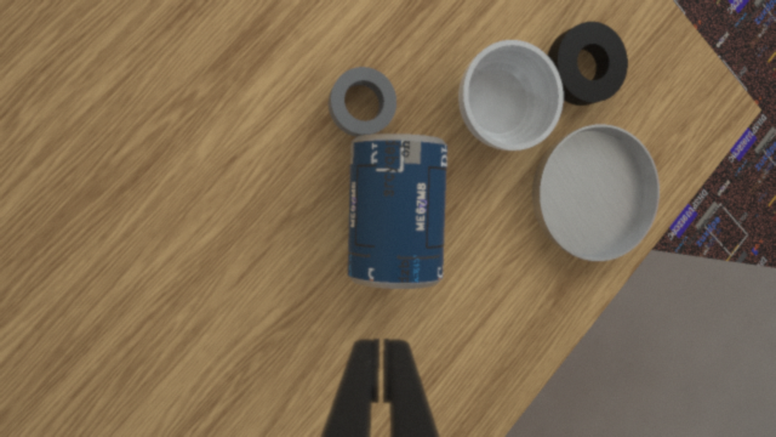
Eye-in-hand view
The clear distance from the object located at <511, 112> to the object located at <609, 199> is 20 millimeters.
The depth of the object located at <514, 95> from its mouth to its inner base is 30 millimeters.
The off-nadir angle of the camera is 14°.
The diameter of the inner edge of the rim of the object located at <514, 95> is 80 millimeters.
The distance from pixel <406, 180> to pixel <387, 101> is 84 millimeters.
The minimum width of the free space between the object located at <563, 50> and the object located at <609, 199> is 20 millimeters.
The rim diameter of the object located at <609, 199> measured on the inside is 118 millimeters.
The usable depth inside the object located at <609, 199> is 16 millimeters.
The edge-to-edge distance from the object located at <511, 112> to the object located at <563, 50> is 15 millimeters.
